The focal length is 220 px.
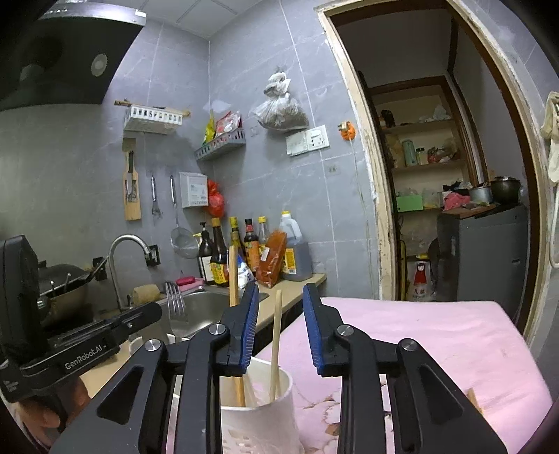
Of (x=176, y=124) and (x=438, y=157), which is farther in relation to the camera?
(x=438, y=157)

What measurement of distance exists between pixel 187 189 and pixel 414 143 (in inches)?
75.00

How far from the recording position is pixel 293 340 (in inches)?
14.71

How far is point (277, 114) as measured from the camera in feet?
2.324

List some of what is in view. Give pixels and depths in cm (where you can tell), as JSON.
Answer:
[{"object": "sink", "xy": [206, 307], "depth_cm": 77.3}, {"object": "fork", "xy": [174, 302]}, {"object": "white utensil holder", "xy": [259, 409], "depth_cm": 9.8}, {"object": "pink cloth", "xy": [437, 342], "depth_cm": 24.7}]

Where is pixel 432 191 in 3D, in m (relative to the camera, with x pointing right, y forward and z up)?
(1.385, 1.527, 0.377)

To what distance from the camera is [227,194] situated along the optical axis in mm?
1033

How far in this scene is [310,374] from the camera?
0.892 ft

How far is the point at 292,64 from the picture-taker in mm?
728

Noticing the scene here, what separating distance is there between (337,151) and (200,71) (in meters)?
1.013

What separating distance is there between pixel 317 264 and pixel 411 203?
4.110 feet

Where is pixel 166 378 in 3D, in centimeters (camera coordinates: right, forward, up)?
(-4.2, 6.0, -5.5)

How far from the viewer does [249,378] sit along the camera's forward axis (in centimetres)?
16.1

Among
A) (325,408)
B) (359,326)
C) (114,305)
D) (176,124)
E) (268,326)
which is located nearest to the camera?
(325,408)

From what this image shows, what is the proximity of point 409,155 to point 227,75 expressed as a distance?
159.4 cm

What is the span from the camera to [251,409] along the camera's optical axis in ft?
0.319

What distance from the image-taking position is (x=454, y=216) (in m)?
0.827

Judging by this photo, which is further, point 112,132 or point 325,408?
point 112,132
